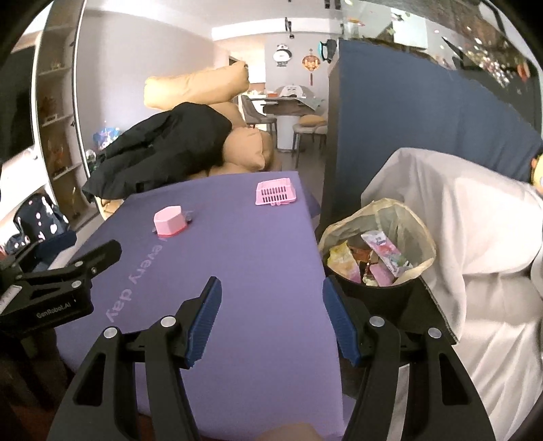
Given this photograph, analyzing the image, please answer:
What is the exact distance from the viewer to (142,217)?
1.429ft

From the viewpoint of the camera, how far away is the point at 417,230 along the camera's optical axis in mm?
321

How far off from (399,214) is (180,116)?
3.046 feet

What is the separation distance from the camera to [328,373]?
0.502 feet

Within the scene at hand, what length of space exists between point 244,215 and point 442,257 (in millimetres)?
362

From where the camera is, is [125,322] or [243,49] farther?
[243,49]

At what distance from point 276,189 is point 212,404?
370mm

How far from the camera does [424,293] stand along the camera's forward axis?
0.293m

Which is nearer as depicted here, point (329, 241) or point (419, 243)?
point (419, 243)

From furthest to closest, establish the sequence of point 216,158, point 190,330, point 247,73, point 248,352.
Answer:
point 247,73, point 216,158, point 248,352, point 190,330

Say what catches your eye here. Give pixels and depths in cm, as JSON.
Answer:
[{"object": "bin", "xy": [377, 251], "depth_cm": 33.8}]

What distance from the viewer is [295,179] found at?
532 mm

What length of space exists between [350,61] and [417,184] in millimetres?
324

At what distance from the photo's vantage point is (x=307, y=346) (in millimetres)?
180

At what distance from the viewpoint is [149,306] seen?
0.225 meters

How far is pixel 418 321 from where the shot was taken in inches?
10.07

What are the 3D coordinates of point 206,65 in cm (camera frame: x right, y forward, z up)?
(-129.2, 306.3, 318.7)

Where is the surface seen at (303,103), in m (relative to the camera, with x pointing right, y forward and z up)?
(0.391, 2.277, 1.551)
